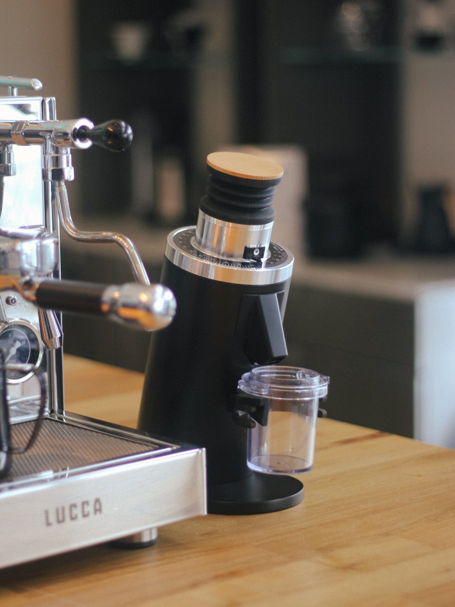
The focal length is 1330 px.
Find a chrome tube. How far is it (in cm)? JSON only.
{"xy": [98, 235], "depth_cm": 102.6}
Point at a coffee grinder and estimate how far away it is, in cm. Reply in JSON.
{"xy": [224, 331], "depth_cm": 109.2}
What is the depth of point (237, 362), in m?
1.103
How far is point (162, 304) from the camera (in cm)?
89.4
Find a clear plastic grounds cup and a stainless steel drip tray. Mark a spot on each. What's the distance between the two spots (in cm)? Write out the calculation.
Clear plastic grounds cup: at (281, 417), depth ≈ 107.8 cm
Stainless steel drip tray: at (75, 449), depth ≈ 104.7 cm
Offset in the image plane ≈ 16.4 cm
Depth offset = 107.8 - 104.7 = 3.1 cm
Straight-line distance = √(offset in the image plane² + depth offset²) = √(16.4² + 3.1²) = 16.7 cm
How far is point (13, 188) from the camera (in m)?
1.124
